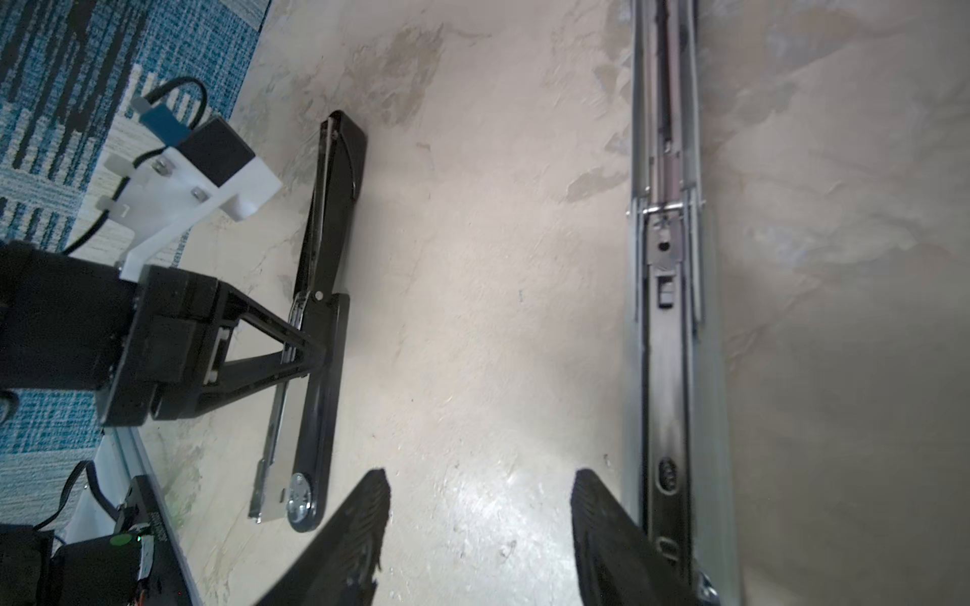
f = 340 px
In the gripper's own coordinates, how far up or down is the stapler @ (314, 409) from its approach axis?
Shift 85 mm down.
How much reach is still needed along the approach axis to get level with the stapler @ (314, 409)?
121 mm forward.
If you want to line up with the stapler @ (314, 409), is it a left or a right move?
Looks like left.
